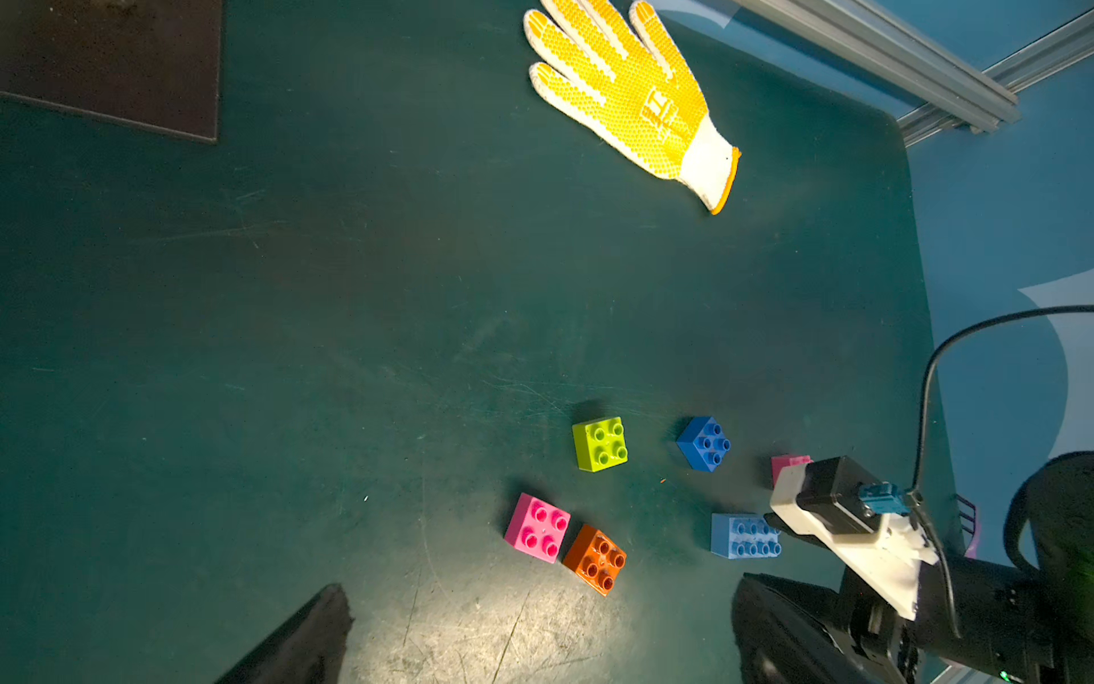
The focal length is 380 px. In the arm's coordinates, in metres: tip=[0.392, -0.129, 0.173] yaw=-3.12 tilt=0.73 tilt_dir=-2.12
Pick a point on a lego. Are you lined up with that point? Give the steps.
Lego: pixel (537, 525)
Where the gripper would land if it went straight down: (431, 472)
Error right in the image ≈ 0.064 m
Error up in the image ≈ -0.032 m
Image right, in the arm's axes = (cos(yaw), sin(yaw)) = (cos(-3.12), sin(-3.12)) = (-1.000, -0.022)
Image up, in the arm's axes = (-sin(yaw), cos(yaw)) = (0.022, -1.000)
Move = error right · image right + error up · image up = 0.064 · (-1.000, -0.022) + (-0.032) · (0.022, -1.000) = (-0.065, 0.031) m
Target = tip + move = (0.392, -0.129) + (-0.065, 0.031) = (0.327, -0.098) m
Distance to move = √((-0.065)² + 0.031²) = 0.072 m
Lined up (within 0.02 m)? 0.072 ≥ 0.02, so no
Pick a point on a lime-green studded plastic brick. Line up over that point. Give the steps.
Lime-green studded plastic brick: pixel (598, 435)
Where the gripper would land if it went straight down: (431, 472)
Error right in the image ≈ 0.111 m
Error up in the image ≈ 0.018 m
Image right, in the arm's axes = (cos(yaw), sin(yaw)) = (cos(-3.12), sin(-3.12)) = (-1.000, -0.022)
Image up, in the arm's axes = (-sin(yaw), cos(yaw)) = (0.022, -1.000)
Move = error right · image right + error up · image up = 0.111 · (-1.000, -0.022) + 0.018 · (0.022, -1.000) = (-0.111, -0.020) m
Target = tip + move = (0.392, -0.129) + (-0.111, -0.020) = (0.281, -0.149) m
Distance to move = √((-0.111)² + (-0.020)²) = 0.113 m
Lined up before the move (within 0.02 m)? 0.113 ≥ 0.02, so no
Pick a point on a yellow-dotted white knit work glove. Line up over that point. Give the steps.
Yellow-dotted white knit work glove: pixel (617, 81)
Where the gripper would land if it went straight down: (431, 472)
Error right in the image ≈ 0.136 m
Error up in the image ≈ 0.284 m
Image right, in the arm's axes = (cos(yaw), sin(yaw)) = (cos(-3.12), sin(-3.12)) = (-1.000, -0.022)
Image up, in the arm's axes = (-sin(yaw), cos(yaw)) = (0.022, -1.000)
Move = error right · image right + error up · image up = 0.136 · (-1.000, -0.022) + 0.284 · (0.022, -1.000) = (-0.130, -0.287) m
Target = tip + move = (0.392, -0.129) + (-0.130, -0.287) = (0.262, -0.416) m
Distance to move = √((-0.130)² + (-0.287)²) = 0.315 m
Lined up before the move (within 0.02 m)? 0.315 ≥ 0.02, so no
